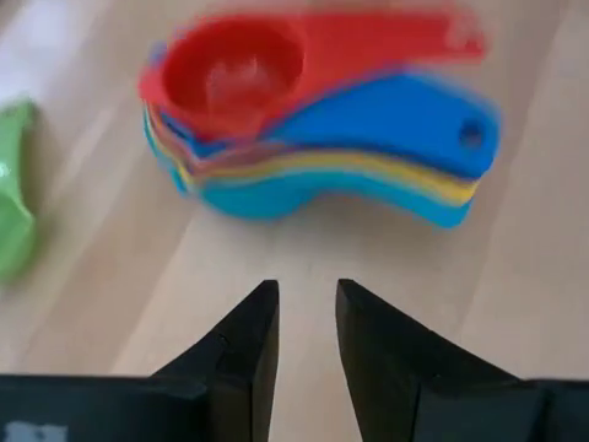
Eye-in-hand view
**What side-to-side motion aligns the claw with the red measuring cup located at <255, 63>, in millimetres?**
left by 16

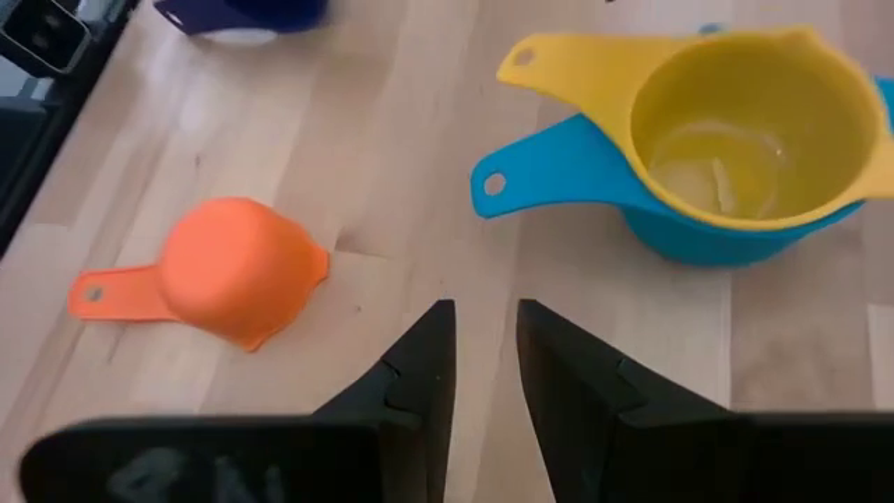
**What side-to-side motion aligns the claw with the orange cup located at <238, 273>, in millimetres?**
left by 102

